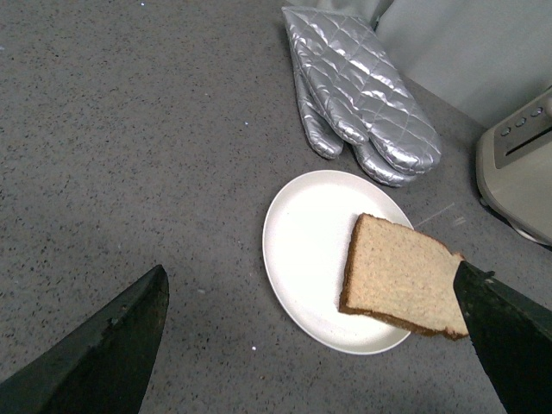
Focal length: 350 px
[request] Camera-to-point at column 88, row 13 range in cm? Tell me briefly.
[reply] Approximately 37.0 centimetres.
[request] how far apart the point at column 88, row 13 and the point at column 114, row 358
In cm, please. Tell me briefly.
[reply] Roughly 42.3 centimetres.
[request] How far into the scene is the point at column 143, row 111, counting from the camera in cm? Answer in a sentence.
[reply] That's 34.1 centimetres.
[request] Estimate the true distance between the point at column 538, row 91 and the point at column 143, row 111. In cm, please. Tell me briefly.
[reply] Roughly 55.7 centimetres.
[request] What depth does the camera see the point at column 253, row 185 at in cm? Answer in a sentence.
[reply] The depth is 35.3 centimetres.
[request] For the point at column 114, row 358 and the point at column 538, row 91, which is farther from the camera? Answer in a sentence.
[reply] The point at column 538, row 91, it's more distant.
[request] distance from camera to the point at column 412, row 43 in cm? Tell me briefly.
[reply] Somewhere near 51.6 centimetres.
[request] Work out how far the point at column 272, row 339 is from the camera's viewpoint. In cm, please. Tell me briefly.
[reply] Close to 28.9 centimetres.
